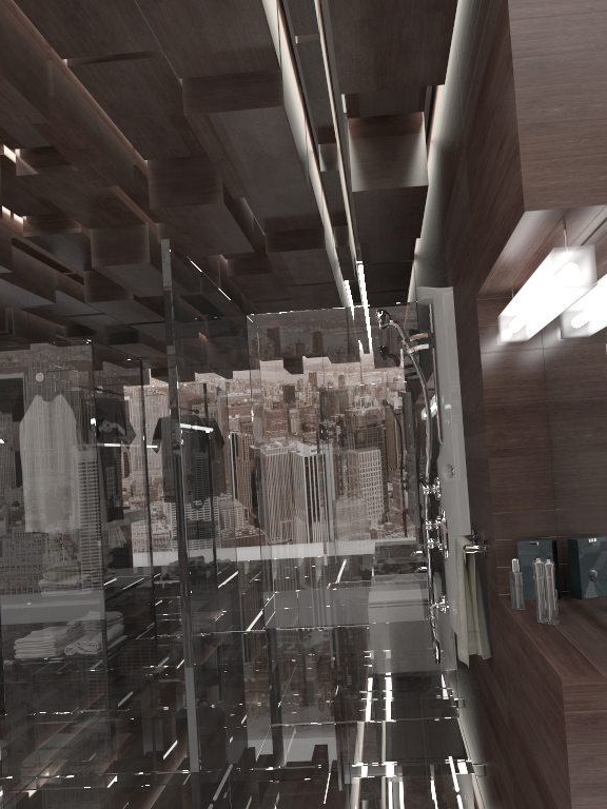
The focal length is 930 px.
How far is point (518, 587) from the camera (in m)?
2.607
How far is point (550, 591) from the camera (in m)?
2.346
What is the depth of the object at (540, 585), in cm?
239.8
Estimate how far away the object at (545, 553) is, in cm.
275.1
